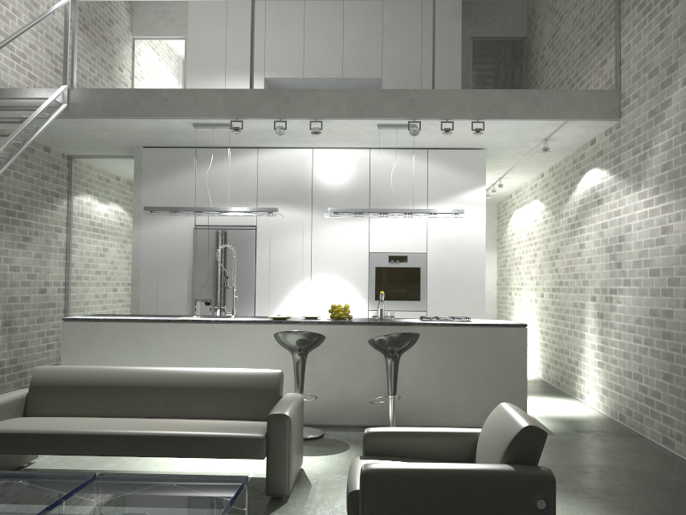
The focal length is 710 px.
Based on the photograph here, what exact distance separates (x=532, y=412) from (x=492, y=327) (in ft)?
4.78

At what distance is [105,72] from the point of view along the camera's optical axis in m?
10.7

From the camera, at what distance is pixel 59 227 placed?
9216mm

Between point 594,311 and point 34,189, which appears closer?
point 594,311

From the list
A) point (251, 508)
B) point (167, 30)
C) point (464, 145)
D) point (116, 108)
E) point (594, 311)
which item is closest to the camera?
point (251, 508)

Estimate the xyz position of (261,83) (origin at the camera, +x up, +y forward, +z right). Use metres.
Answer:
(2.67, 10.91, -1.25)

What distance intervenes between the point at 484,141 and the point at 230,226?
3234 mm

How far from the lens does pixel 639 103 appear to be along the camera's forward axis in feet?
21.5

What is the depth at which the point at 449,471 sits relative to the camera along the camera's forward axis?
9.99 feet

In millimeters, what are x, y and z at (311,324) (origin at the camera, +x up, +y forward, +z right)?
(-635, 6709, -298)

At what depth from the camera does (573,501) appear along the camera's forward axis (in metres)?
4.39

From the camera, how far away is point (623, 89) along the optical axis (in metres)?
6.97

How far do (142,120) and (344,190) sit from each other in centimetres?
252

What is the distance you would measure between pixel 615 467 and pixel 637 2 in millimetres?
4229

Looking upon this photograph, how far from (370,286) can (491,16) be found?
564 centimetres

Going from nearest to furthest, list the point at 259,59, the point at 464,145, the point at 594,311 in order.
the point at 594,311, the point at 464,145, the point at 259,59

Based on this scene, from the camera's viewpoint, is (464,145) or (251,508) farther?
(464,145)

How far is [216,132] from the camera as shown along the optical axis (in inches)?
312

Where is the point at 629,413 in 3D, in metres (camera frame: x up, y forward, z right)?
(-1.48, 6.73, 2.72)

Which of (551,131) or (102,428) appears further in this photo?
(551,131)

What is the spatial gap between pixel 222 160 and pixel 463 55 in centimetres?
494

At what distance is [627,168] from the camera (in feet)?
22.4

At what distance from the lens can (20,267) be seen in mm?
8234
